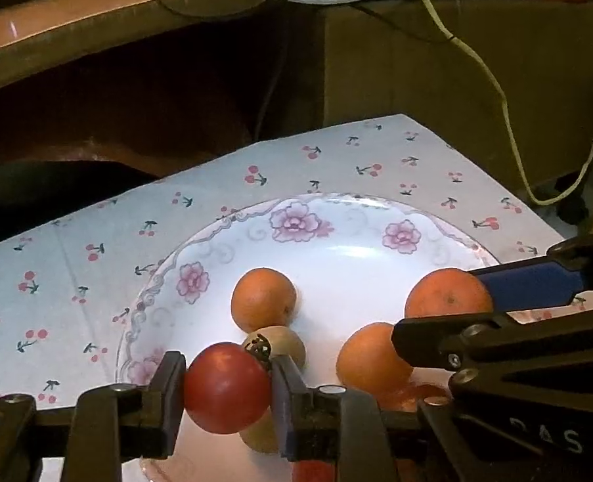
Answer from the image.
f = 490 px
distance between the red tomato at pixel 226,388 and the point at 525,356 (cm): 8.1
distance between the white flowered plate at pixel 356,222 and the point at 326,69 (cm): 13.9
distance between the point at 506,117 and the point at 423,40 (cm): 12.8
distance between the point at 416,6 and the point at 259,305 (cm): 25.6
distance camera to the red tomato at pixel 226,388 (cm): 13.3
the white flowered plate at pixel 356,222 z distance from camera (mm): 251
